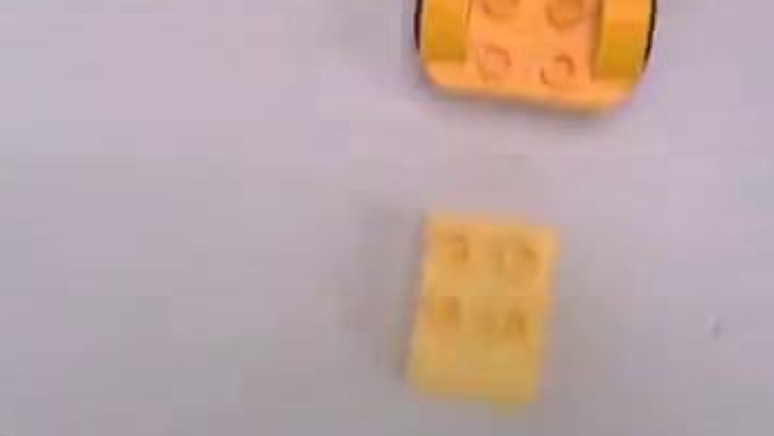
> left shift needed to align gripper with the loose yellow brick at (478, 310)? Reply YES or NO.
NO
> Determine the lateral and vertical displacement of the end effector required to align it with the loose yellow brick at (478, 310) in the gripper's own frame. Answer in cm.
1.8 cm right; 6.7 cm down.
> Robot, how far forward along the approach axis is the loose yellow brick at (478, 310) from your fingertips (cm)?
9.5 cm forward.
